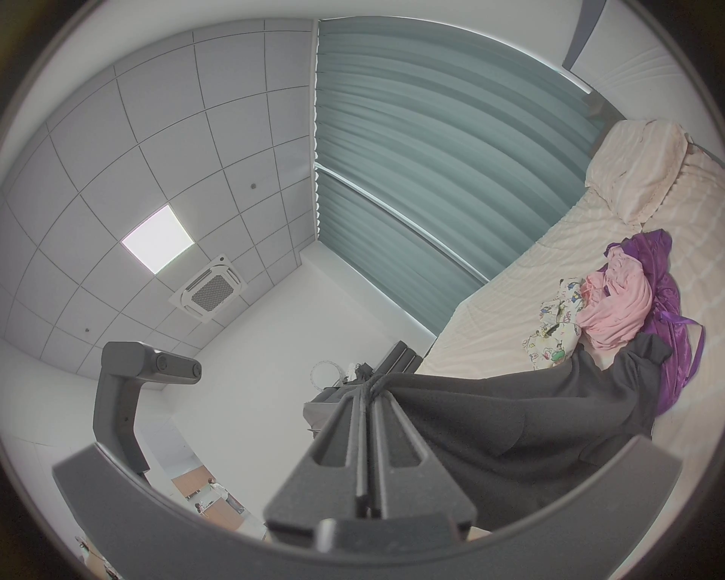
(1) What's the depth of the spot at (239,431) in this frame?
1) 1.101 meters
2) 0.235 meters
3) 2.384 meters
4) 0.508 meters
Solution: 3)
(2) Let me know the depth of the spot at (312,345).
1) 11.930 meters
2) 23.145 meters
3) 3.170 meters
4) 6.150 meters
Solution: 3)
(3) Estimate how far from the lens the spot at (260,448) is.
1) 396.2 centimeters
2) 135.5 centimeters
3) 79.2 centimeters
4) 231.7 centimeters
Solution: 4)
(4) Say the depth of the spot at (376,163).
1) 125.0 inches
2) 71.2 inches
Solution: 2)
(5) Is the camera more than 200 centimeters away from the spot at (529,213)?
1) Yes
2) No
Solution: 2)
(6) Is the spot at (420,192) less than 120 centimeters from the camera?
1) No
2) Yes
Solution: 1)
